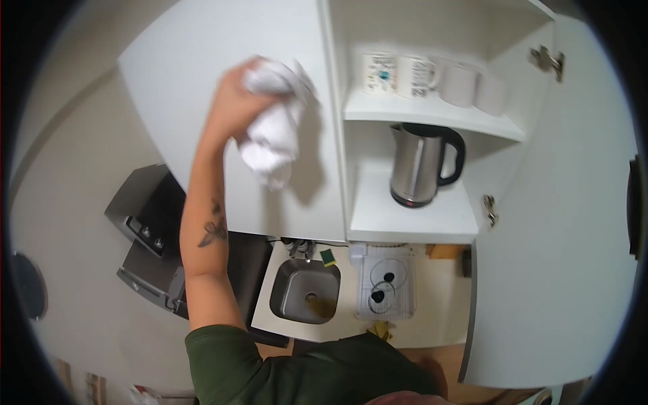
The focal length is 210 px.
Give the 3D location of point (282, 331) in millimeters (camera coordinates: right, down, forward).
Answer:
(-230, 659, 948)

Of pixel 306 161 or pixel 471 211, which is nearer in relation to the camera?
pixel 306 161

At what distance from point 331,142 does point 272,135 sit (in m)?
0.165

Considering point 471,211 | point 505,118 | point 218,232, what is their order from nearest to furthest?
point 218,232
point 505,118
point 471,211

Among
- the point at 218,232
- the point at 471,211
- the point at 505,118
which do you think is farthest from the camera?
the point at 471,211

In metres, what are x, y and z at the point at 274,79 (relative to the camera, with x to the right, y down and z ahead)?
(-0.056, -0.140, 0.191)

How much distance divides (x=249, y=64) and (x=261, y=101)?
52 mm

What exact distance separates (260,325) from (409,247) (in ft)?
3.056

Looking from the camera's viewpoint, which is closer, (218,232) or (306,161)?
(218,232)

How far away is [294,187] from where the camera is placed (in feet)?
1.520

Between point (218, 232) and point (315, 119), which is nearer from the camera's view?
point (218, 232)

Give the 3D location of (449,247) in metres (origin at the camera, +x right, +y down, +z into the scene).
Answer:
(0.693, 0.222, 1.000)

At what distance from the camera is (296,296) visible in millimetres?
1249

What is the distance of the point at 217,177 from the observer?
0.762ft

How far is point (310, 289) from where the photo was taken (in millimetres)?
1270

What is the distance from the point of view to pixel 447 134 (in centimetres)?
44.2

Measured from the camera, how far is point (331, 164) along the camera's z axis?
1.320 ft

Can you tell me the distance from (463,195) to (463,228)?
110 millimetres

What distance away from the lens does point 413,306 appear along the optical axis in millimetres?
923

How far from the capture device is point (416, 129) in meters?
0.471

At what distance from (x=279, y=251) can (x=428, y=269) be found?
0.881 m

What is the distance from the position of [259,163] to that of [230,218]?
1.512 feet

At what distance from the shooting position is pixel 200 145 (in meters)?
0.201
